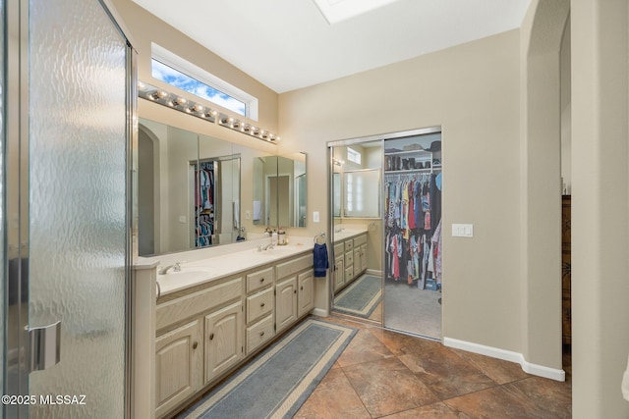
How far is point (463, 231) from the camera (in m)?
2.291
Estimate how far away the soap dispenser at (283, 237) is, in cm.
309.6
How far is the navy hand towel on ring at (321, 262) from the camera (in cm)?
287.7
